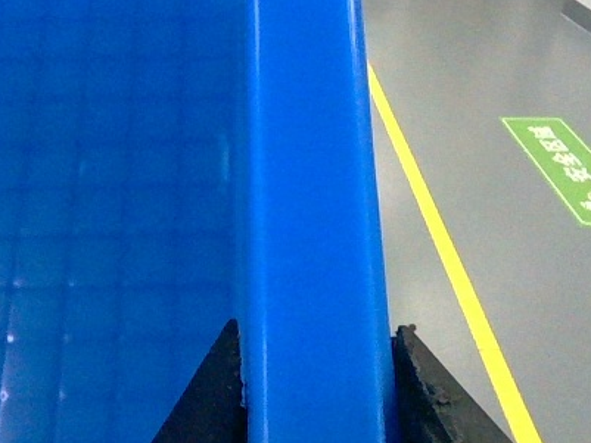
Range to pixel (x=67, y=9)? -> About 26.1 centimetres.
What's the depth of the green floor sign located at (x=579, y=174) in this frame? -> About 197.5 centimetres.
Work out how far pixel (x=168, y=115) is from the camera's viewpoint. -> About 25.2 centimetres.
How far apart are the green floor sign located at (x=579, y=174) and pixel (x=168, y=115) in real space, point to point? -> About 198.3 centimetres.
Now find how far pixel (x=146, y=128) is from pixel (x=78, y=167). -> About 3.3 centimetres.
Is pixel (x=78, y=167) less than 10 centimetres out from the lens? (yes/no) -> No.
Can you tell me whether pixel (x=16, y=267) or pixel (x=364, y=252) is closer to the camera? -> Pixel (x=364, y=252).
